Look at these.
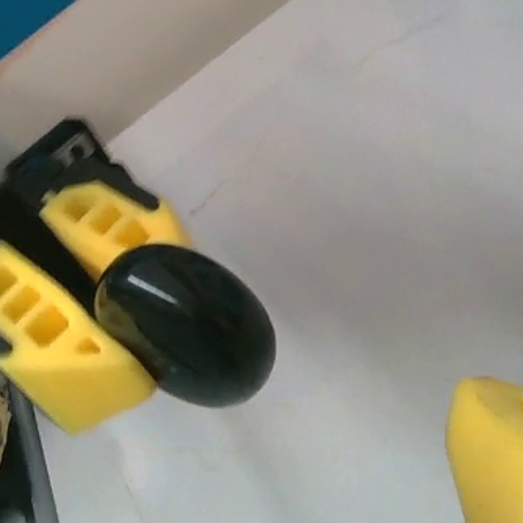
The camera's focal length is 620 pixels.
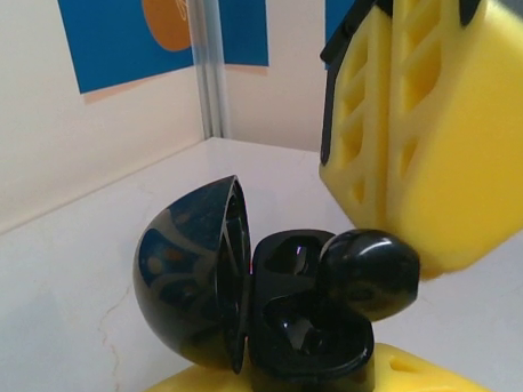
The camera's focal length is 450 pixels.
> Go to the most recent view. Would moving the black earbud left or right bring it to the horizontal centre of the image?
Left
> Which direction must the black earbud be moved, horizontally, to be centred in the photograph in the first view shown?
Right
